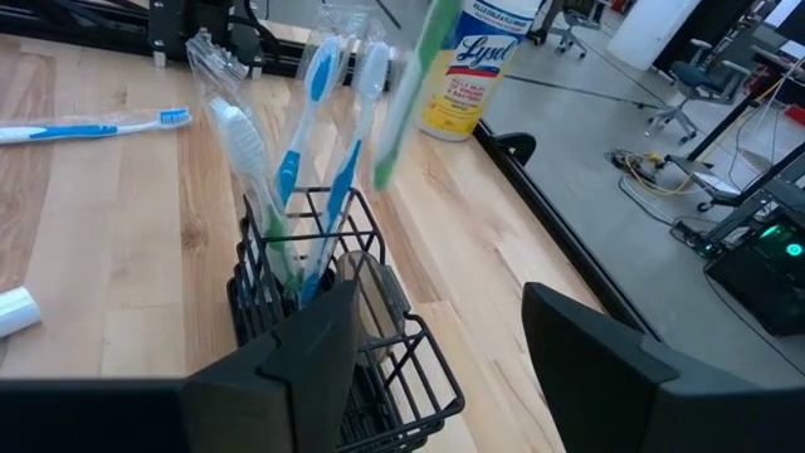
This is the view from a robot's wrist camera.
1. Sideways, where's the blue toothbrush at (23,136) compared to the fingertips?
Left by 31.7 cm.
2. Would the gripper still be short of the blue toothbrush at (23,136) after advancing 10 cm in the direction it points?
Yes.
